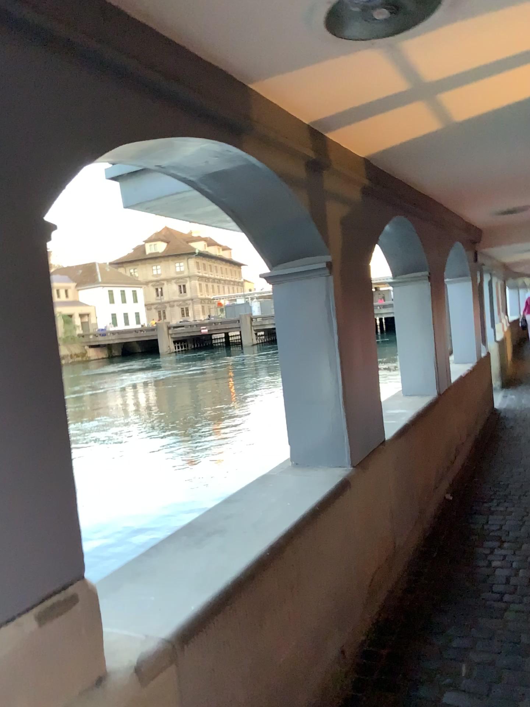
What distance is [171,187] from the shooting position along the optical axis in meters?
3.27

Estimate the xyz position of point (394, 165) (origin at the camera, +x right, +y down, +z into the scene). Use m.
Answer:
(0.72, -0.99, 3.22)

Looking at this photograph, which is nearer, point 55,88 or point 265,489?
point 55,88

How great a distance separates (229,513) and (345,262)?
132cm

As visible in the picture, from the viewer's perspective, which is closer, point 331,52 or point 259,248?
point 331,52

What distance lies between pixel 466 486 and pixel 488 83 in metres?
3.12

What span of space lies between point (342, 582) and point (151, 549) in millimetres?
904

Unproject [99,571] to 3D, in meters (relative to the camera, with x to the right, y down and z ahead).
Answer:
(-0.47, 0.64, 1.67)

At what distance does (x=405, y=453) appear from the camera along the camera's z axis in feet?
11.3

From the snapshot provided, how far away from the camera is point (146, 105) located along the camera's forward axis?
1528 mm

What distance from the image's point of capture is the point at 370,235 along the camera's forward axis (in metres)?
3.12

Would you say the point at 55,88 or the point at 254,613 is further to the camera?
the point at 254,613

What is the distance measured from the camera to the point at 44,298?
3.90 ft

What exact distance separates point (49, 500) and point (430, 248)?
3.68 meters

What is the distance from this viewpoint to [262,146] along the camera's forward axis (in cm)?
212

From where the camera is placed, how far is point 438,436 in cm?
430

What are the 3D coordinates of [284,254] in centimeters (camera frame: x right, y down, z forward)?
(9, -42, 266)

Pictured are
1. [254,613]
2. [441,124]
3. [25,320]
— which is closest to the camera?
[25,320]

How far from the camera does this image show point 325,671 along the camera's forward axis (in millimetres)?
2152

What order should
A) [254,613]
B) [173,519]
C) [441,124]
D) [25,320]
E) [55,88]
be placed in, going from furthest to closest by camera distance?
[441,124] → [173,519] → [254,613] → [55,88] → [25,320]

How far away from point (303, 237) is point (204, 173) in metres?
0.59

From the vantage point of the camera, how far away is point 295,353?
274 cm

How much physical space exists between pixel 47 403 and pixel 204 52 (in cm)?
113
